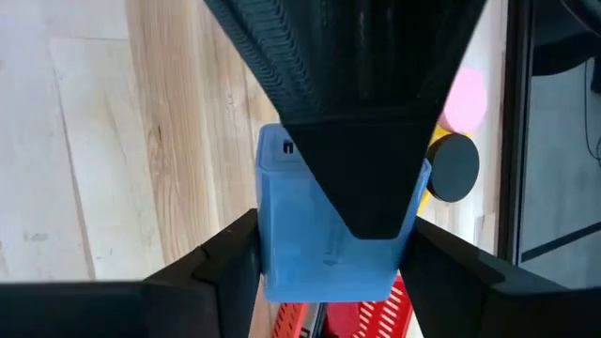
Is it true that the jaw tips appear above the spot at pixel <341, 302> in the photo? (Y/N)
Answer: Y
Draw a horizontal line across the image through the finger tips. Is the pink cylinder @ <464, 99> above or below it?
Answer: above
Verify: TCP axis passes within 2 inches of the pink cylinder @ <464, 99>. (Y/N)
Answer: N
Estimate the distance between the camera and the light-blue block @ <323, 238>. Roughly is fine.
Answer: 3 inches
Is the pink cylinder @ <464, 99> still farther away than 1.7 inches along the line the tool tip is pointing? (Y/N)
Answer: Y
